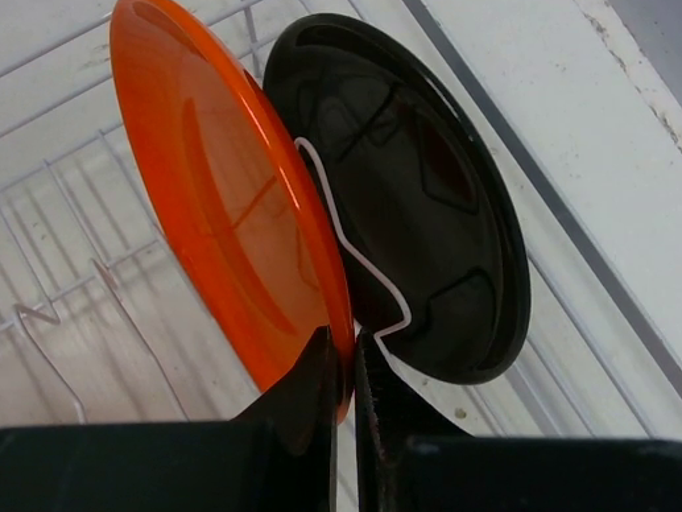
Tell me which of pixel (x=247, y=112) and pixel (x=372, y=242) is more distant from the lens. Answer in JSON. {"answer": "pixel (x=372, y=242)"}
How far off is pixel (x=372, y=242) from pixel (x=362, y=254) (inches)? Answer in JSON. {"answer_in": 0.3}
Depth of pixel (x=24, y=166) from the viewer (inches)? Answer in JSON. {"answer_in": 10.9}
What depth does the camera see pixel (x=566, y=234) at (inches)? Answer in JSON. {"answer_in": 11.2}
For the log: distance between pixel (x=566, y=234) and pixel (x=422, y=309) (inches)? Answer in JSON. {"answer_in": 5.4}
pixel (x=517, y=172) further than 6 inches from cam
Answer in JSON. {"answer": true}
